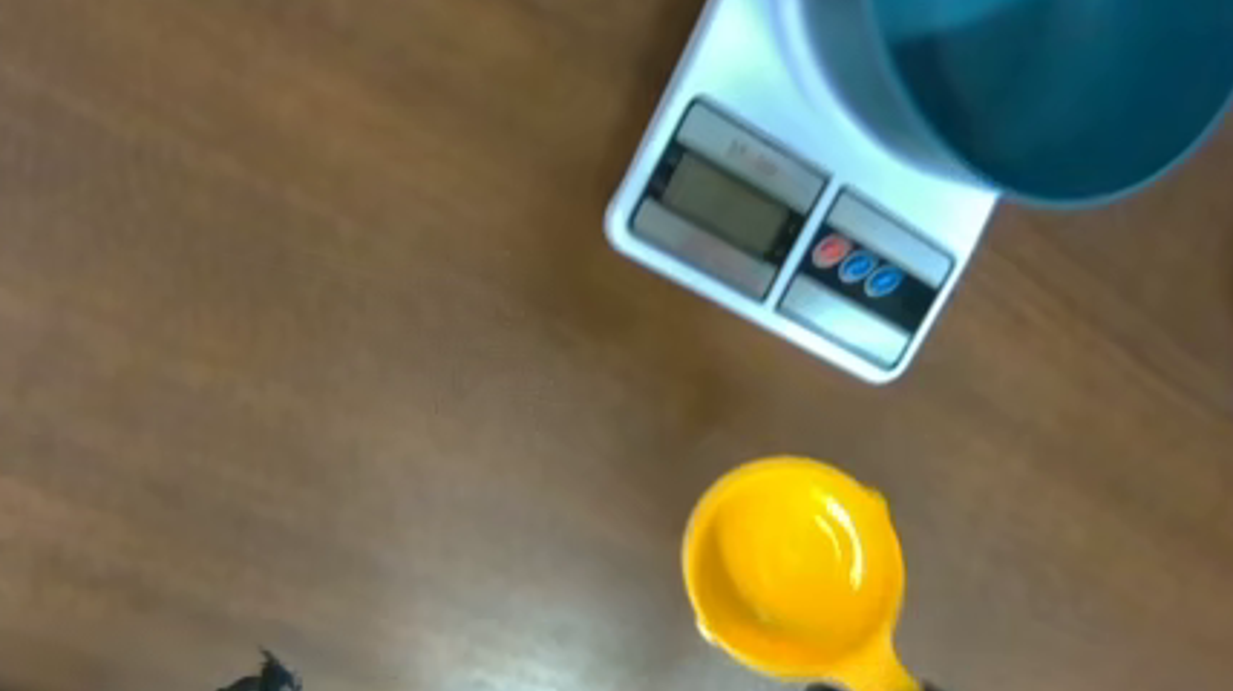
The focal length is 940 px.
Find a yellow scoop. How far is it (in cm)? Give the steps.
Pixel: (790, 534)
Endpoints: (695, 608), (903, 579)
Span in the image = sqrt((903 - 695)^2 + (608 - 579)^2) = 210 px
Physical span ≈ 6.3 cm
Distance = focal length * physical span / span in the image = 940 * 6.3 / 210 = 28.2 cm
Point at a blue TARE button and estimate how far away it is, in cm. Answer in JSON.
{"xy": [885, 280], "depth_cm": 38.9}
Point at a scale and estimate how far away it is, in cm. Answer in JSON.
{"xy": [770, 208], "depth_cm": 36.5}
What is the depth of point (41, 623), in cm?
32.5
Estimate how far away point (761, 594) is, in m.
0.289
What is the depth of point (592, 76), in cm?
35.2
